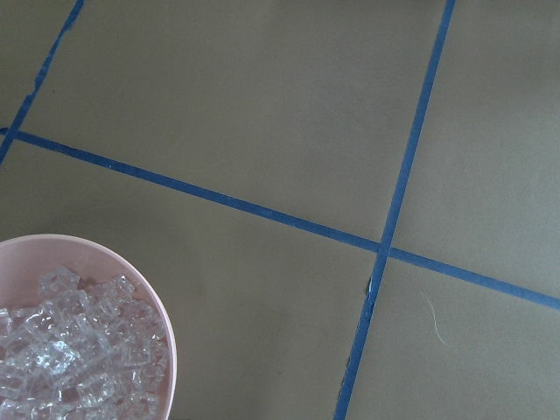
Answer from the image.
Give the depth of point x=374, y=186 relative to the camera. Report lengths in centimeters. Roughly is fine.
41
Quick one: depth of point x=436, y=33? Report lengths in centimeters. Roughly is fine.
45
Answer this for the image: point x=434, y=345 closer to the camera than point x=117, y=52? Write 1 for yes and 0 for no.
1
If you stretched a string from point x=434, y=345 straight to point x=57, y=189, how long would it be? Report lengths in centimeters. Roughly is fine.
40
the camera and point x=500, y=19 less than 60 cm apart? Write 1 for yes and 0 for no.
1
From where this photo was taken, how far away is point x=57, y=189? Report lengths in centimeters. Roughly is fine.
41
